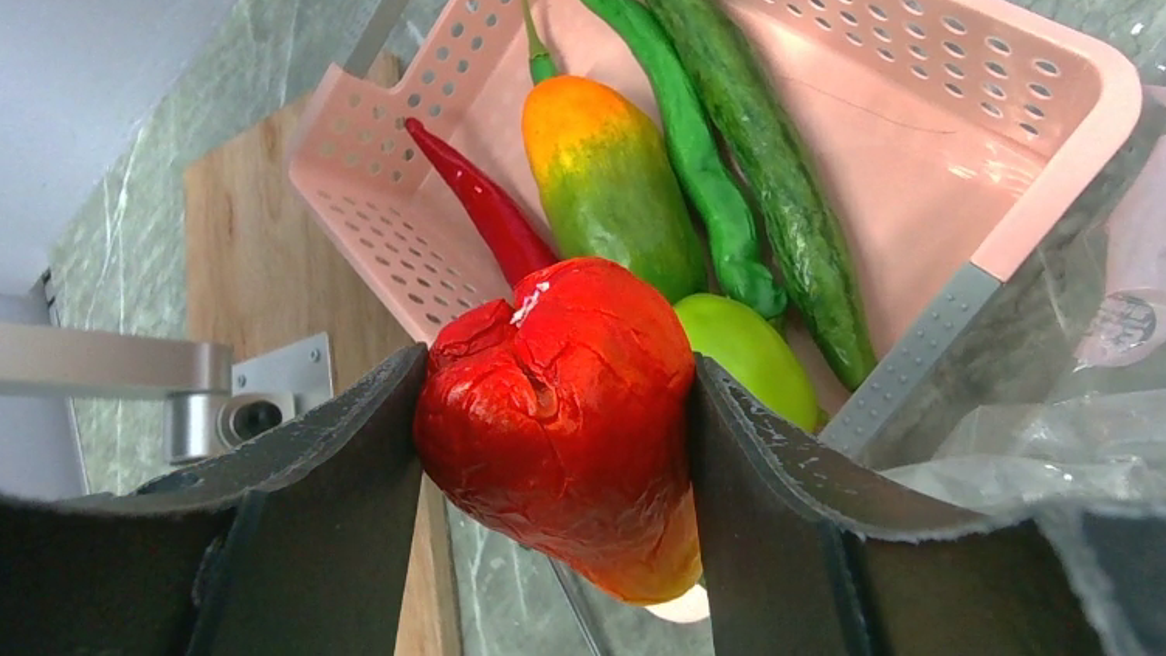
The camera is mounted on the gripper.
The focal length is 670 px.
lens-to-red chili located at (520, 248) distance (centimetres): 34
the red-orange fake fruit located at (560, 372) real width (centimetres): 5
range to the pink perforated basket located at (963, 104) (centimetres): 25
